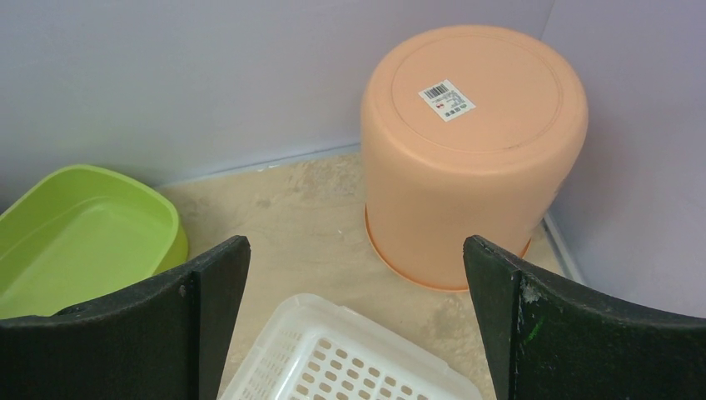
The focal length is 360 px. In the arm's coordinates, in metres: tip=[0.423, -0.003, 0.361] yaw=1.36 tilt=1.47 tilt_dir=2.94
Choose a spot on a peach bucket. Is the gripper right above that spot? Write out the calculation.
Peach bucket: at (466, 158)
Spot straight below the gripper: (390, 365)
Error right in the picture ≈ 0.077 m
Error up in the picture ≈ 0.120 m
Picture right, in the arm's axes = (cos(yaw), sin(yaw)) = (cos(1.36), sin(1.36)) = (0.209, 0.978)
Picture up, in the arm's axes = (-sin(yaw), cos(yaw)) = (-0.978, 0.209)
Move = error right * picture right + error up * picture up = 0.077 * (0.209, 0.978) + 0.120 * (-0.978, 0.209) = (-0.101, 0.100) m
New position = tip + move = (0.423, -0.003) + (-0.101, 0.100) = (0.322, 0.097) m
Distance to move = sqrt((-0.101)^2 + 0.100^2) = 0.142 m
Lined up (within 0.02 m)? 0.142 >= 0.02, so no
